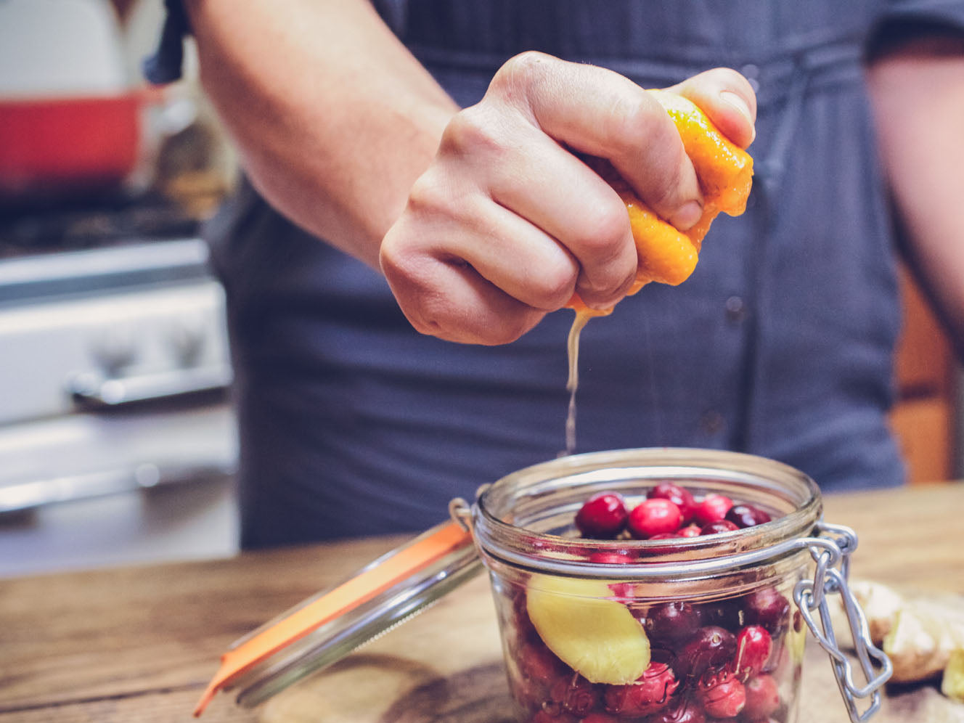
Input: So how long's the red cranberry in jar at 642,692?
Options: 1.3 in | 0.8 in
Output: 0.8 in
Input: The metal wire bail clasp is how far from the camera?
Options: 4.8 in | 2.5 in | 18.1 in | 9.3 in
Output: 18.1 in
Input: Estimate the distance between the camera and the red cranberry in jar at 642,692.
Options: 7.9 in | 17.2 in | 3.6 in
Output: 17.2 in
